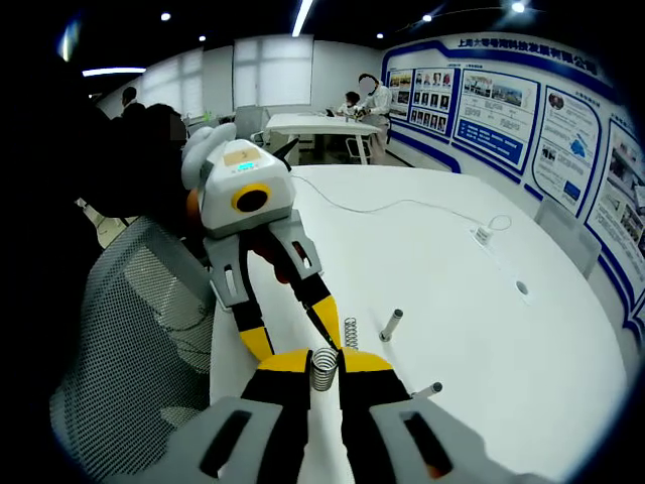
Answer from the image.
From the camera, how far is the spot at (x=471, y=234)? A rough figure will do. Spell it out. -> forty-six centimetres
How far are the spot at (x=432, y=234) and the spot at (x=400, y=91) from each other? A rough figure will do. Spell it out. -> four hundred five centimetres
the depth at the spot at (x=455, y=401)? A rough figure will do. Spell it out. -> eighteen centimetres
